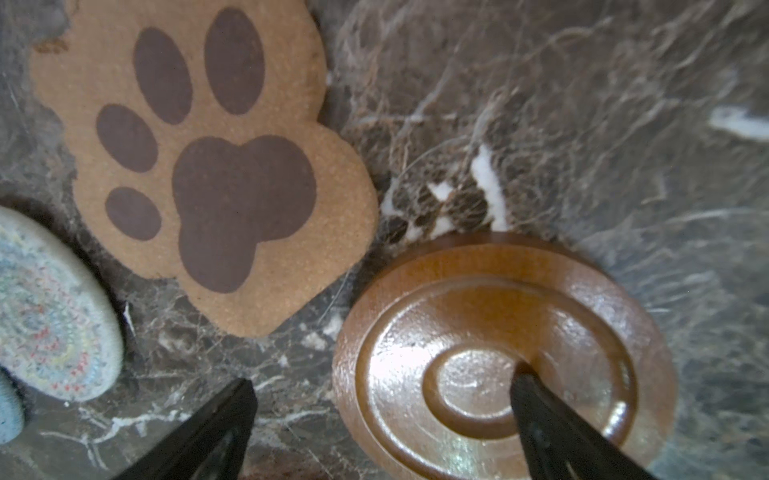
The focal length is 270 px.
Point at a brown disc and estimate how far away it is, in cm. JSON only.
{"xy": [415, 332], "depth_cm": 9.2}
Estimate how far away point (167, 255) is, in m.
0.107
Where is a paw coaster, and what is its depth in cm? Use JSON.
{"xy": [199, 166], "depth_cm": 9.2}
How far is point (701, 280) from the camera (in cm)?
7.8
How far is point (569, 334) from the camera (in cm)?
8.2
